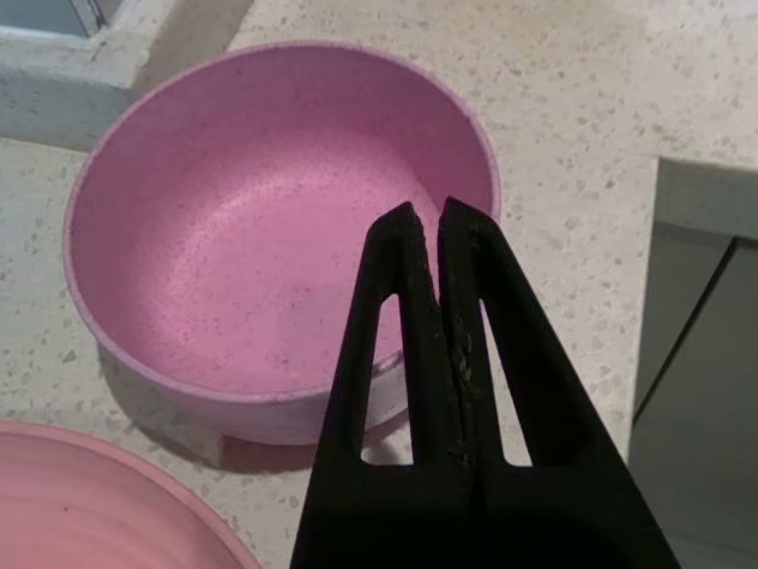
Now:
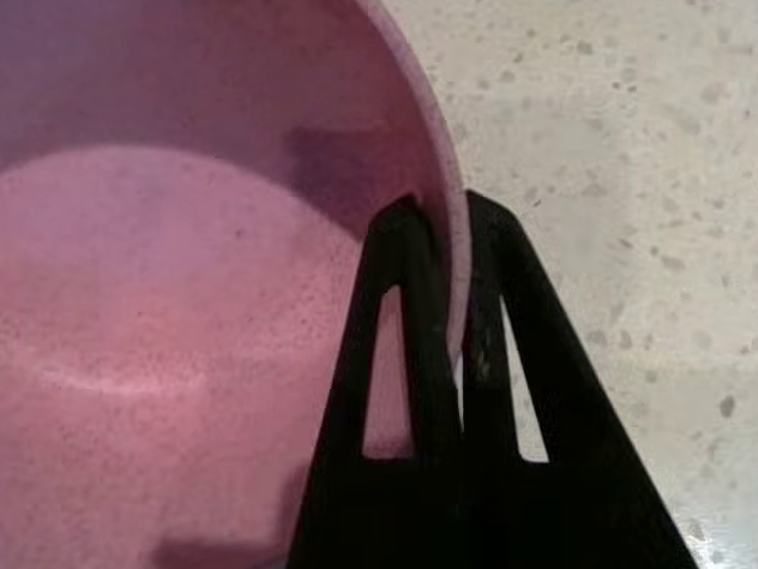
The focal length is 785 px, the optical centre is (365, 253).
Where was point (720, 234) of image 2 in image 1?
[572, 316]
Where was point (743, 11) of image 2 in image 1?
[593, 169]
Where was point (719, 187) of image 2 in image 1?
[572, 285]
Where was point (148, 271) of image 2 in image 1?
[179, 326]
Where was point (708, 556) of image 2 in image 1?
hidden
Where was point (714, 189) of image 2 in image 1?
[569, 286]
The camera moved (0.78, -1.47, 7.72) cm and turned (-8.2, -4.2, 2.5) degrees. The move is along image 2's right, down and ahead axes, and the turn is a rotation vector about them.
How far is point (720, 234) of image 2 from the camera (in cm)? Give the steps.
Same point in image 1: (572, 316)
Lens distortion: small
With the camera's turn undone = (572, 316) rotated by (8.2, 4.2, -2.5) degrees = (635, 193)
Shift in x = 635 - 720 = -85 px
Pixels from centre = 635 - 365 = 270 px
Depth = (focal length * move right - pixels from centre * move ahead) / shift = (785 * 0.78 - 270 * 7.72) / (-85) = (612.3 - 2084.4) / (-85) = -1472.1 / (-85) = 17.3 cm
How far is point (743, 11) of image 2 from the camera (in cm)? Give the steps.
Same point in image 1: (593, 169)
Lens distortion: small
With the camera's turn undone = (593, 169) rotated by (8.2, 4.2, -2.5) degrees = (658, 37)
Shift in x = 658 - 743 = -85 px
Pixels from centre = 658 - 365 = 293 px
Depth = (focal length * move right - pixels from centre * move ahead) / shift = (785 * 0.78 - 293 * 7.72) / (-85) = (612.3 - 2261.96) / (-85) = -1649.66 / (-85) = 19.4 cm
